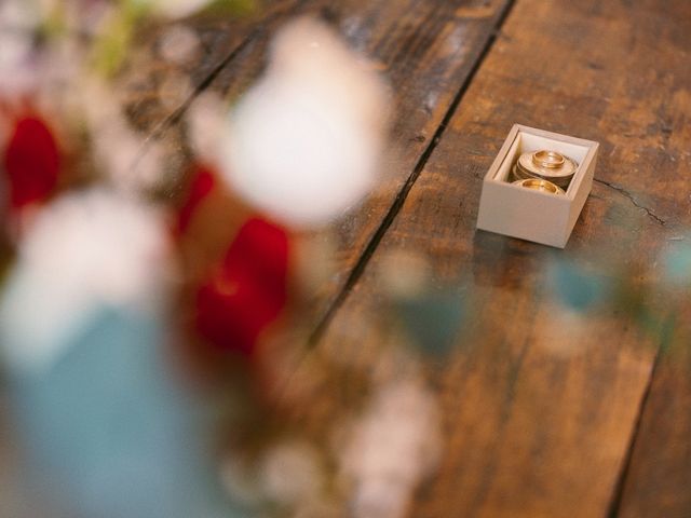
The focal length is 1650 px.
* **Distance (the red flower seen at x=245, y=288, point x=26, y=199):** 9 cm
* **the blurred flower seen at x=307, y=128 depth estimate:** 57 cm
* **more distant: point x=235, y=116 or point x=482, y=322:** point x=235, y=116
* **the red flower seen at x=245, y=288 range from camera:** 48 cm
* **point x=248, y=303 depth value:** 48 cm
* **point x=26, y=199 depth estimate:** 53 cm
